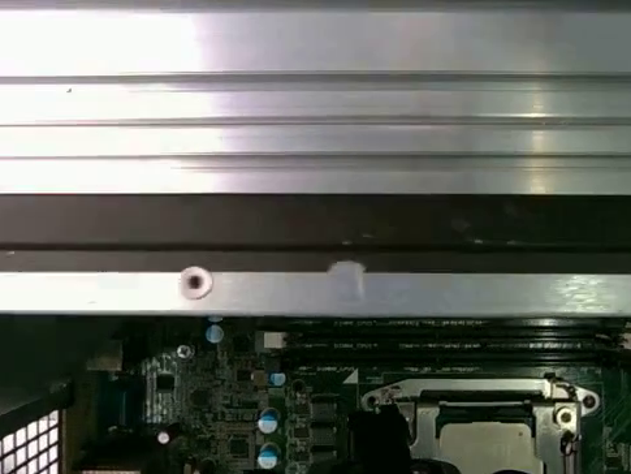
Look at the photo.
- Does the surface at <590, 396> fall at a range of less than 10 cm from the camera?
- No.
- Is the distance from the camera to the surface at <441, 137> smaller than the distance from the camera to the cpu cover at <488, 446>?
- No.
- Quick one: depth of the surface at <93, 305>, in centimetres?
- Approximately 8.0 cm.
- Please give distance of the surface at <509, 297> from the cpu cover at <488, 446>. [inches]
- Approximately 6.4 in.
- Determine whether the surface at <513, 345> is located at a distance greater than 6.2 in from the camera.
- Yes.
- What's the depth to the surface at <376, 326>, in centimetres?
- Approximately 22.3 cm.
